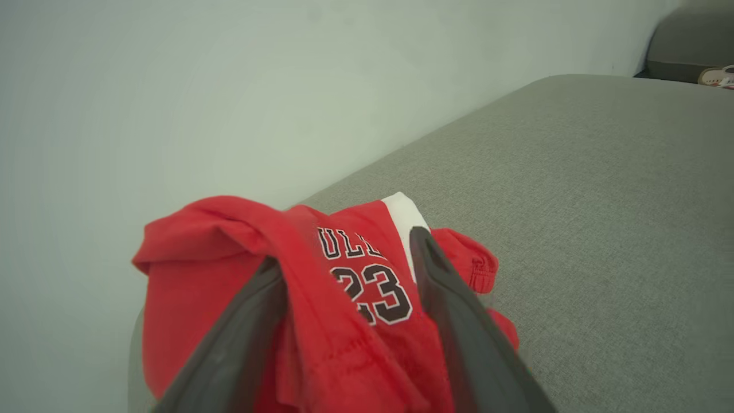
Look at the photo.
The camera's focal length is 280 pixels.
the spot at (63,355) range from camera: 428 millimetres
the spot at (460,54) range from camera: 497 millimetres
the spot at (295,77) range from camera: 399 millimetres
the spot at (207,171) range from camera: 407 millimetres
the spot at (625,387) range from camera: 159 millimetres
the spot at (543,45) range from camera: 571 millimetres
